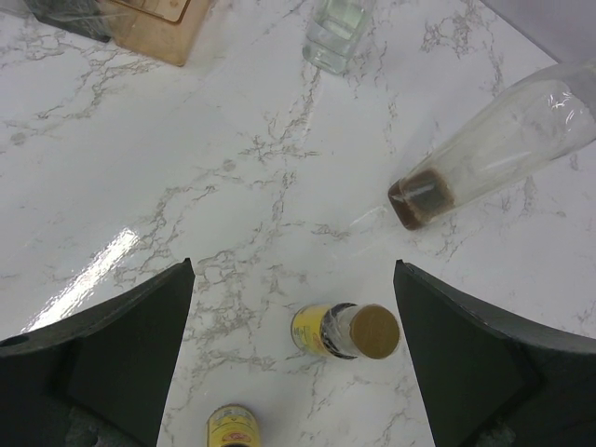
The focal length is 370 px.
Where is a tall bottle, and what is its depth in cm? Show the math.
Location: (503, 150)
Edges: (481, 110), (518, 180)
Size in pixels = √((518 - 481)² + (180 - 110)²) = 79 px
True size ≈ 5.3 cm
Depth = focal length × true size / size in pixels = 370 × 5.3 / 79 = 24.8 cm
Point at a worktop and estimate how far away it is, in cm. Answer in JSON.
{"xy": [187, 140], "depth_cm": 36.6}
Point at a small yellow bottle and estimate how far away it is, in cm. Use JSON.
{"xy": [346, 330], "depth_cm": 19.9}
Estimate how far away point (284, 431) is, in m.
0.31
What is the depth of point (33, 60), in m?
0.36
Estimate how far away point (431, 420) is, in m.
0.11
